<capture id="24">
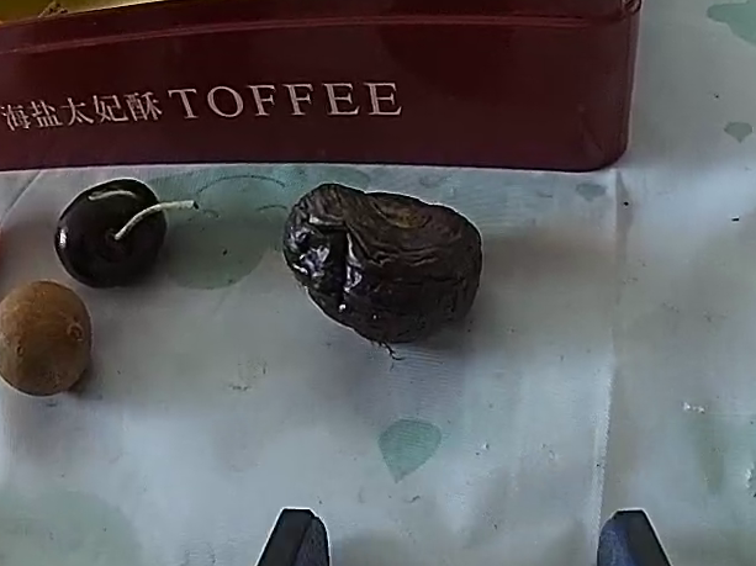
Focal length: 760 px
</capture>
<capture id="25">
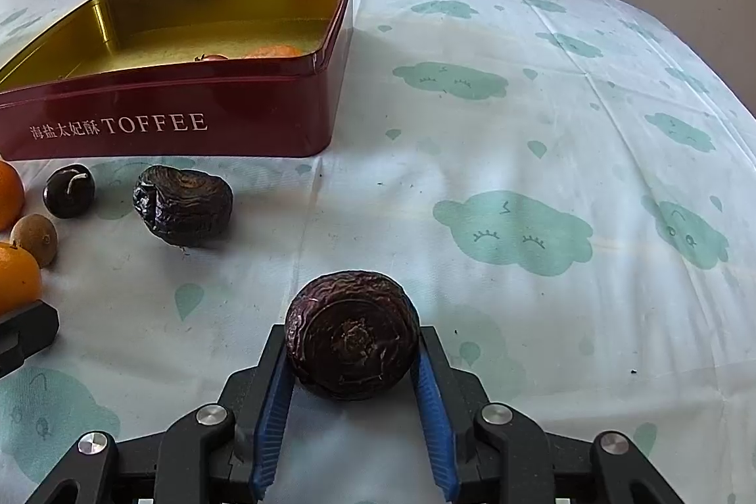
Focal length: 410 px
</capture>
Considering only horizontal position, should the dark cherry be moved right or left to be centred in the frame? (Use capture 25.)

Right.

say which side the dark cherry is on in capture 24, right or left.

Left.

